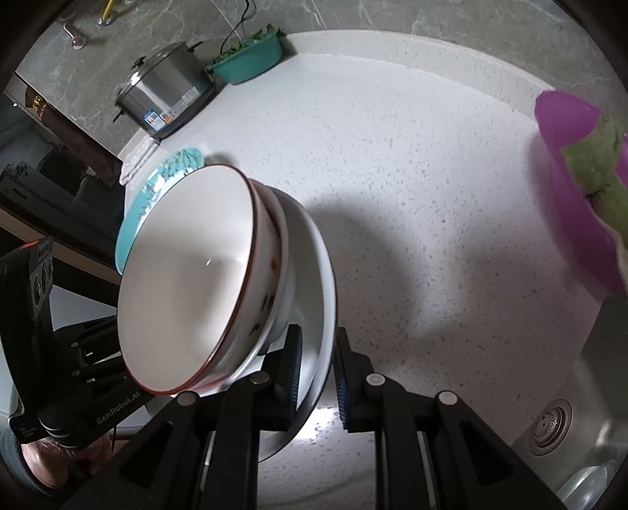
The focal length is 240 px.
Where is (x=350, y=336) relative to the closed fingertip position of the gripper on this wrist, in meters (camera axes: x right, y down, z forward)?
(0.026, 0.009, 0.041)

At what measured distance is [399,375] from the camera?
0.486 feet

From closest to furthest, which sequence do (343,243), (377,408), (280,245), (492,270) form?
1. (377,408)
2. (280,245)
3. (492,270)
4. (343,243)

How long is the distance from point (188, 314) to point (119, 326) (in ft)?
0.178

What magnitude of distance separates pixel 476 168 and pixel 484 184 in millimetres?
20

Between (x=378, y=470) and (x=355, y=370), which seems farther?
(x=355, y=370)

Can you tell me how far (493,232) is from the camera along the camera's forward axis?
0.497 ft

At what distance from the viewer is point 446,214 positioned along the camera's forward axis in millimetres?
172

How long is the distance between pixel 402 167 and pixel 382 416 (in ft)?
0.692

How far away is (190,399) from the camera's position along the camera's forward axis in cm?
6.8

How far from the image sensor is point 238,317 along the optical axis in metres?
0.091

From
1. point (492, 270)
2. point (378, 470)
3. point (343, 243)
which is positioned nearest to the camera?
point (378, 470)

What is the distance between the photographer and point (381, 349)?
159mm

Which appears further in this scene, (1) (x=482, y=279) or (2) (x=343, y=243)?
(2) (x=343, y=243)

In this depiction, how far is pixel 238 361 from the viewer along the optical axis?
0.098 metres

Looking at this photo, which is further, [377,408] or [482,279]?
[482,279]

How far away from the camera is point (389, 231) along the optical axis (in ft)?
0.609

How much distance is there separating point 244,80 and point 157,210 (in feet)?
1.765

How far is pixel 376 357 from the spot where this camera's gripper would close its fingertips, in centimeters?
5.6

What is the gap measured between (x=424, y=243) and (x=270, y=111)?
34.0 cm

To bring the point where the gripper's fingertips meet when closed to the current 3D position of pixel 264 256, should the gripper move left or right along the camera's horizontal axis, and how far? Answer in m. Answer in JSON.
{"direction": "left", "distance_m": 0.022}

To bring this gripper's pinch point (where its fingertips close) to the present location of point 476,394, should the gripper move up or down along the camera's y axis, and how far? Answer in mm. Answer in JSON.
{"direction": "down", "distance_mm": 46}

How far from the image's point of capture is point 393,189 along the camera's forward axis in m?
0.197

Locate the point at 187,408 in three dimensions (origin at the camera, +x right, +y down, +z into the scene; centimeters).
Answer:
(-4.2, 4.5, 6.3)

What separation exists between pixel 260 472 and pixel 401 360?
0.511 feet

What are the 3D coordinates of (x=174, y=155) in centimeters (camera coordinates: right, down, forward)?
(-21.8, -18.6, 29.9)

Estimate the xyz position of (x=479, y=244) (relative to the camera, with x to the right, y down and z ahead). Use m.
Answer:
(0.129, -0.023, 0.154)
